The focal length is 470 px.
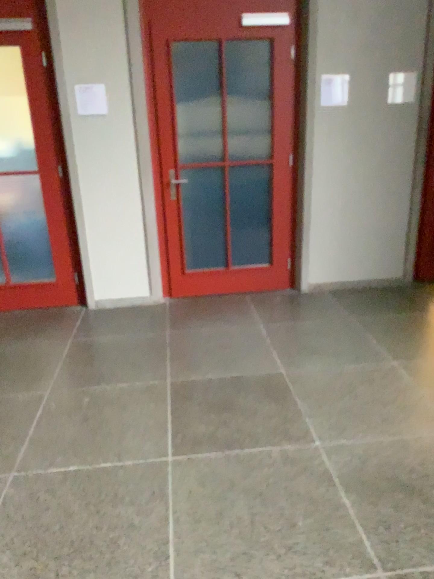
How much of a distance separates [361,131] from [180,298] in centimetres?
201

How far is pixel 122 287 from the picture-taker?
12.9 feet

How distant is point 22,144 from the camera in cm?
359

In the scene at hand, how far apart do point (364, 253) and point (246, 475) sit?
261cm

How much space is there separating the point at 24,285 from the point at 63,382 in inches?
55.7

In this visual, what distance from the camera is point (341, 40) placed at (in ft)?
11.6

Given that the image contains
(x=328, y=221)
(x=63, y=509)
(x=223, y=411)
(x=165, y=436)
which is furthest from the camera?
(x=328, y=221)

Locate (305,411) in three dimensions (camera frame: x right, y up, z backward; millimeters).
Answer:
(461, -664, -2441)

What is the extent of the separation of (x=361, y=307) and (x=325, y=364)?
3.42 feet

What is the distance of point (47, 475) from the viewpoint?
205 centimetres

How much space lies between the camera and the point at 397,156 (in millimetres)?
3854

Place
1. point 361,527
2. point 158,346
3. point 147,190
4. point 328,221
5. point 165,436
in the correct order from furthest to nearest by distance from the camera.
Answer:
point 328,221 > point 147,190 > point 158,346 > point 165,436 > point 361,527

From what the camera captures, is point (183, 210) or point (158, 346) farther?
point (183, 210)

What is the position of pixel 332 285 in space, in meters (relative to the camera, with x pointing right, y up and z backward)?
(1.02, -0.02, -4.14)

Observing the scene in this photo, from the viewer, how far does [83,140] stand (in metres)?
3.54

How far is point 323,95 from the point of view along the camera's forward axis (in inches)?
143

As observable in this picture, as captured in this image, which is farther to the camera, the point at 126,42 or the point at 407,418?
the point at 126,42

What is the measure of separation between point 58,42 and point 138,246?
156cm

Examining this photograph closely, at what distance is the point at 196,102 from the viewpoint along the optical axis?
144 inches

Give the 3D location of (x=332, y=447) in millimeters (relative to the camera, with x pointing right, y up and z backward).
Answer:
(532, -754, -2160)

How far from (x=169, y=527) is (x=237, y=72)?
3.12 meters

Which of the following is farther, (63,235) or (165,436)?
(63,235)

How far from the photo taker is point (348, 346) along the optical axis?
3.12 m
